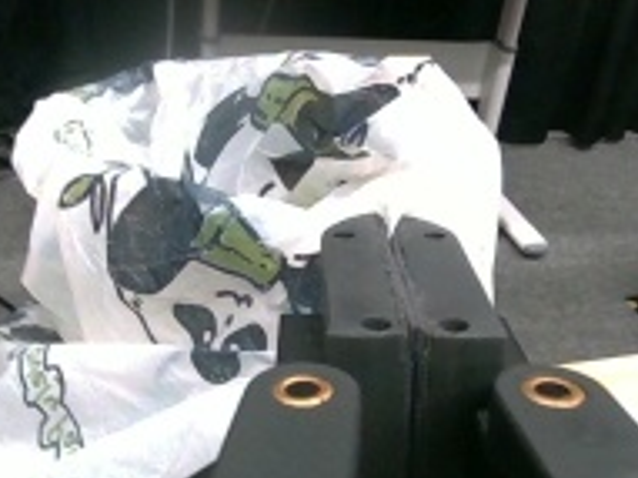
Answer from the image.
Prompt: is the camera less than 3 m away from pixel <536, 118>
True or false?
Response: true

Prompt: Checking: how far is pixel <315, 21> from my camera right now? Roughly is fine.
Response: about 1.8 m

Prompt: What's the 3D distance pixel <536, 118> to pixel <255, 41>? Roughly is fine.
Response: about 0.9 m

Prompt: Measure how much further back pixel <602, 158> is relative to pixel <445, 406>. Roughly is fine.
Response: about 2.1 m

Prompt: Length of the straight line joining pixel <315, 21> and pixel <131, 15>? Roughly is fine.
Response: about 0.4 m

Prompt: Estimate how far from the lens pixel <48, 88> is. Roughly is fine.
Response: about 1.8 m

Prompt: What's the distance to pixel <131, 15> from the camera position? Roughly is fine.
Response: about 1.7 m

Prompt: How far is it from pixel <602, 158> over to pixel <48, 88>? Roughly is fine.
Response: about 1.6 m

